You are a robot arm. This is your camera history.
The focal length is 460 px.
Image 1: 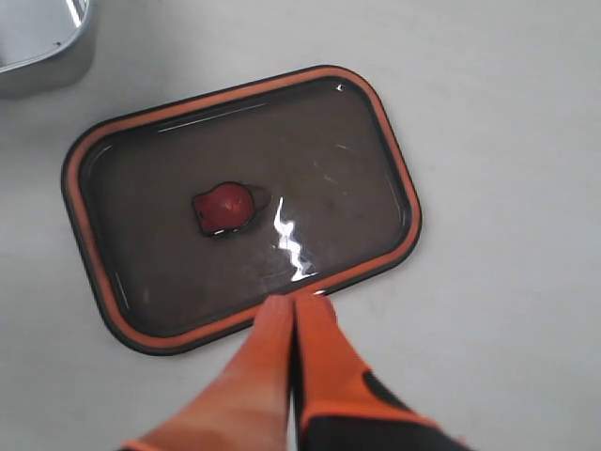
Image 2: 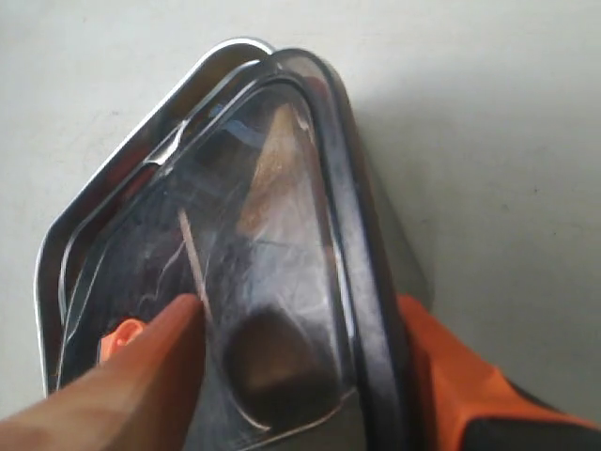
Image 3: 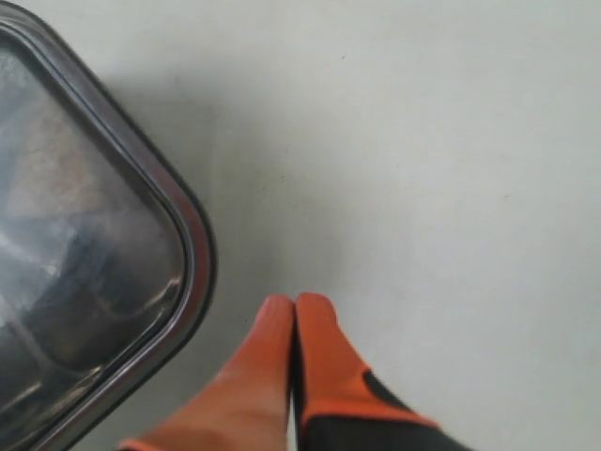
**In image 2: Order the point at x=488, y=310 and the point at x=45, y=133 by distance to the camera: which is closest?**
the point at x=488, y=310

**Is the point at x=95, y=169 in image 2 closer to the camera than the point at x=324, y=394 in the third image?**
no

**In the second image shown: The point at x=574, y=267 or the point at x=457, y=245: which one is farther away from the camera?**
the point at x=457, y=245

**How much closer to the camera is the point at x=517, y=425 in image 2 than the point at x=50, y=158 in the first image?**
9.1 inches

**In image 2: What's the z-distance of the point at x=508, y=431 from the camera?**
2.5 inches

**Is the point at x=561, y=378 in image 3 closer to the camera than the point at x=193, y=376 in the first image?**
yes

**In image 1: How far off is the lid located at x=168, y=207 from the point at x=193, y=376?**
4.3 inches

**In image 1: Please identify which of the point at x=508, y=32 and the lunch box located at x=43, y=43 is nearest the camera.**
the lunch box located at x=43, y=43

